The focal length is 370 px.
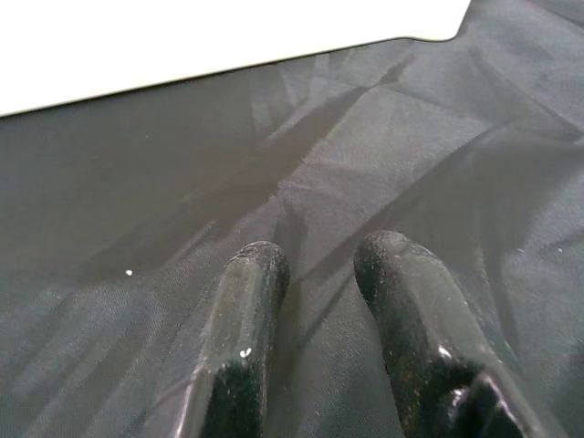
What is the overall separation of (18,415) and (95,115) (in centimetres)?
11.7

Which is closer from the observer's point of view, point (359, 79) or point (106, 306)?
point (106, 306)

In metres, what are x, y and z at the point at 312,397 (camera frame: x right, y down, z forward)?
(0.005, 0.046, 0.094)

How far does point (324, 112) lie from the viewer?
0.167 m

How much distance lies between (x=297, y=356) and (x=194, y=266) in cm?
4.4

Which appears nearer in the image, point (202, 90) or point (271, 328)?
point (271, 328)

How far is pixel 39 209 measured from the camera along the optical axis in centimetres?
13.5

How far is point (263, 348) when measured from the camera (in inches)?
2.50

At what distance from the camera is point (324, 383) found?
96mm

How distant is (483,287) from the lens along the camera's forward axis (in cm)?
12.1

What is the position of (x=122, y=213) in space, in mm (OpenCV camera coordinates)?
(-60, -1, 130)

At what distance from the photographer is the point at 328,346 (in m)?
0.102

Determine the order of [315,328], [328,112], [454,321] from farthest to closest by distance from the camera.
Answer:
[328,112]
[315,328]
[454,321]

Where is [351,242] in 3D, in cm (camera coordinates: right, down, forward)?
(2.0, 0.9, 12.5)

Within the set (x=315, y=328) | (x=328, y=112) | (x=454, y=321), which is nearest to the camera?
(x=454, y=321)

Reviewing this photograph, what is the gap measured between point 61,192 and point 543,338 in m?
0.173

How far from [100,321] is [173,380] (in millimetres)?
61

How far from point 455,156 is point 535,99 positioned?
0.214 feet

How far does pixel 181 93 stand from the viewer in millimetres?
173

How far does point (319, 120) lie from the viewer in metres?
0.164

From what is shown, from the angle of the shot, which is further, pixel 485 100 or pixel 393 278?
pixel 485 100

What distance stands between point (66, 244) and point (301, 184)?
0.083 meters

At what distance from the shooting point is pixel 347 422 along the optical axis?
9.1 centimetres
